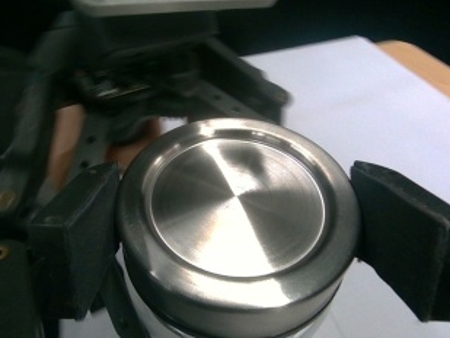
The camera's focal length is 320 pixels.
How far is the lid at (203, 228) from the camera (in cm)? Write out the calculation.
Actual size ≈ 6.2 cm
Opposite edges: (120, 228), (358, 228)
Size in pixels = 358 - 120 = 238 px
Depth = focal length × actual size / size in pixels = 320 × 6.2 / 238 = 8.3 cm
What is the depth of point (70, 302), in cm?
6.7
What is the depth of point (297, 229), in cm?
8.2
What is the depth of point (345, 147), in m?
0.366
